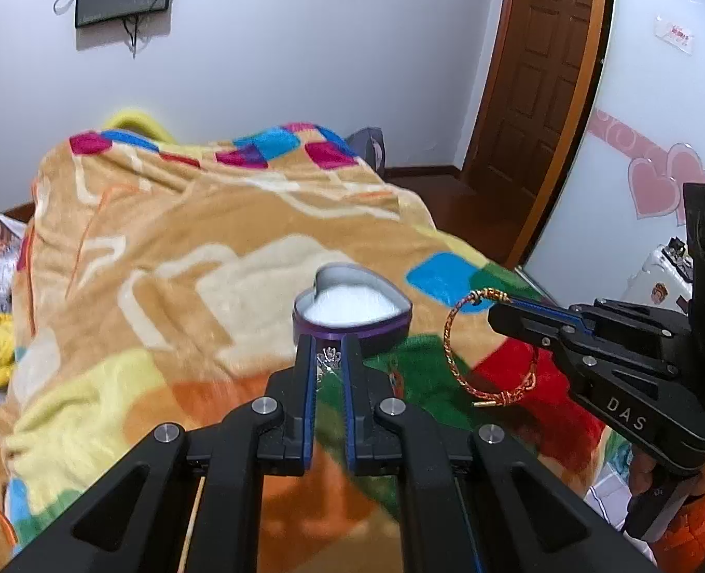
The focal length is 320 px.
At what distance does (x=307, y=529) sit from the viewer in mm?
137

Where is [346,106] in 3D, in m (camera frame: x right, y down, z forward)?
(-0.017, -0.916, 1.445)

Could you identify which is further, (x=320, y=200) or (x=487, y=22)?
(x=487, y=22)

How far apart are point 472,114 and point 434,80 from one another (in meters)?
0.44

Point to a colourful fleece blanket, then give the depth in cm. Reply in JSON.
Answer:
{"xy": [174, 267], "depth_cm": 30.0}

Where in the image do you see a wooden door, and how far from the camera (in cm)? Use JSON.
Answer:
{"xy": [542, 59], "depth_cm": 124.2}

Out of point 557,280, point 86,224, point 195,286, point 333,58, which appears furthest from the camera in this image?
point 333,58

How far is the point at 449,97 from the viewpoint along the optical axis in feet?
5.62

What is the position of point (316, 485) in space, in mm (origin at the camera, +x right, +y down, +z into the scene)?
(-19, 117, 160)

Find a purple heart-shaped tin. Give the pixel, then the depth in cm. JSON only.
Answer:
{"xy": [351, 307], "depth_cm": 28.9}

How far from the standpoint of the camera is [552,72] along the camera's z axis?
4.040 feet

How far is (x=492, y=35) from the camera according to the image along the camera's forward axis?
1.43 meters

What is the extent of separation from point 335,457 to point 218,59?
4.640 feet

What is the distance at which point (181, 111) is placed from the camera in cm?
105.5

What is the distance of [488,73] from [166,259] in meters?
2.17

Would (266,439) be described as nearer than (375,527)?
Yes

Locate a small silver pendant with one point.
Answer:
[328, 356]

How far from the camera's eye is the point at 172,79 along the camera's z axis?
0.94m

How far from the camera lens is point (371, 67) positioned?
1345 mm

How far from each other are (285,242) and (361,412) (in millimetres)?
302

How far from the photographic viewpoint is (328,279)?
1.001 ft
